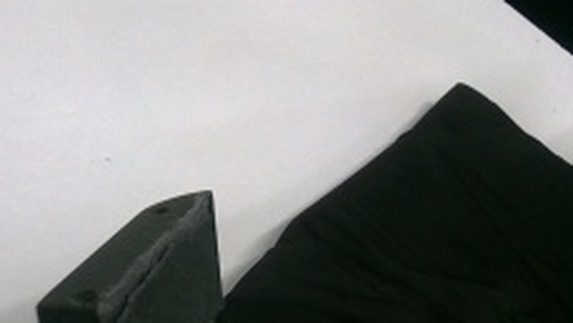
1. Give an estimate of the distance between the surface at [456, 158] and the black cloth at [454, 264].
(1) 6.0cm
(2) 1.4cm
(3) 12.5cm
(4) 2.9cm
(1)
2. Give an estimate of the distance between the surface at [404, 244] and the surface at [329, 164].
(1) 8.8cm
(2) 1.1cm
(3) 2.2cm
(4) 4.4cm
(4)
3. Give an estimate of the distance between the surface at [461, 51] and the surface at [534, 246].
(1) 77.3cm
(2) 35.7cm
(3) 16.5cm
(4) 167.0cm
(3)
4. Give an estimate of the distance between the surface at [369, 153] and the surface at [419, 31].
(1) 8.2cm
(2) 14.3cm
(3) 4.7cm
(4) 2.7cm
(2)
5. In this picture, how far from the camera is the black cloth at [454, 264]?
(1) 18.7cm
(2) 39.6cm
(1)
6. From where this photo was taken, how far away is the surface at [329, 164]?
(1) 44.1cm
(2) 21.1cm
(2)
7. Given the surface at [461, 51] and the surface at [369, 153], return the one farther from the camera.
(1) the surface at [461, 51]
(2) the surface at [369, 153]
(1)
